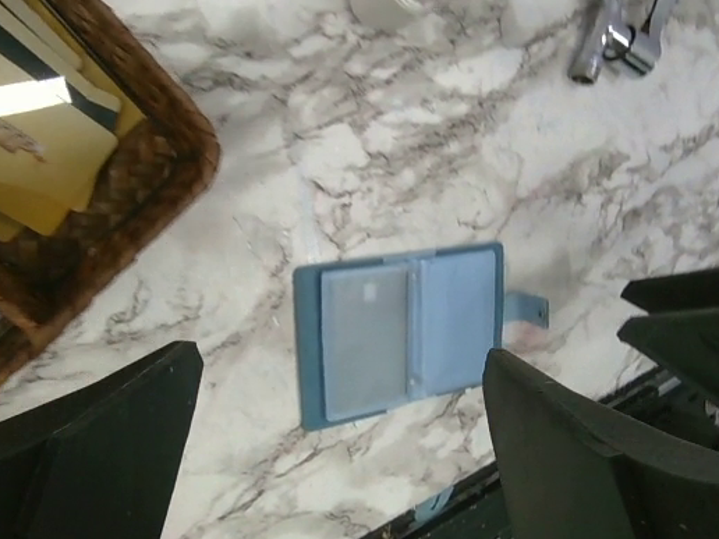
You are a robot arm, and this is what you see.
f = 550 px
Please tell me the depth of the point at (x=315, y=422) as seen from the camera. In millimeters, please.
335 millimeters.

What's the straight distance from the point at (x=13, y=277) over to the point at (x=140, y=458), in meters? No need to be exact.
0.16 meters.

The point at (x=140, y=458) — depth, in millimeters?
109 millimeters.

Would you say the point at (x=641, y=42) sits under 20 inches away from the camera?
Yes.

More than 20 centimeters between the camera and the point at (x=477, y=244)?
Yes.

